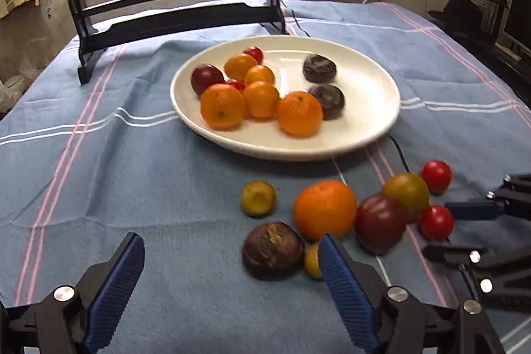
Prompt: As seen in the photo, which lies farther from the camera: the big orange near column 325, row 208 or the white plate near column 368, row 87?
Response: The white plate.

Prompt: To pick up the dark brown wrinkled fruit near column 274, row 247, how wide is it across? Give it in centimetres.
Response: About 4.0 centimetres.

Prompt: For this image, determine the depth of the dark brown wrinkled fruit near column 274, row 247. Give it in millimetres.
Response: About 172 millimetres.

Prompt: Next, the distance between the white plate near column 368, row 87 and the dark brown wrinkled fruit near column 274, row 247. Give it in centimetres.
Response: About 24.3 centimetres.

